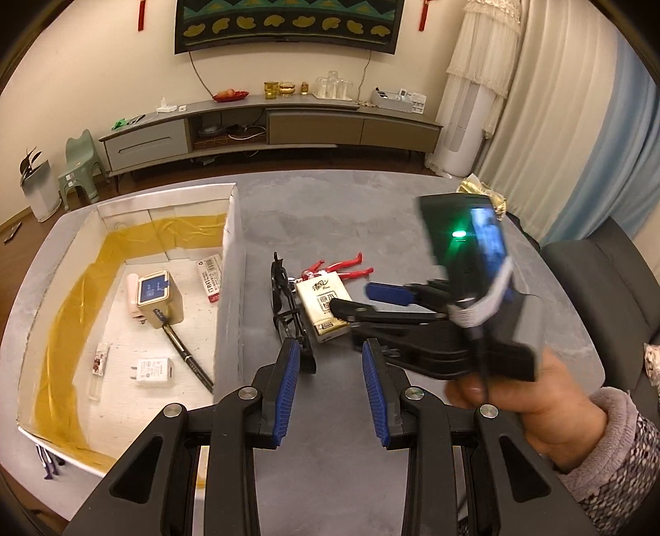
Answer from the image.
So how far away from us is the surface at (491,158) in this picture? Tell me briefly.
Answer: The depth of the surface at (491,158) is 150.8 cm.
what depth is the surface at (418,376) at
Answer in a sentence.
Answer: The estimated depth of the surface at (418,376) from the camera is 27.3 cm.
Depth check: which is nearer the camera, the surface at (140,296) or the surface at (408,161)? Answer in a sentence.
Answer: Of the surface at (408,161) and the surface at (140,296), the one nearer the lens is the surface at (140,296).
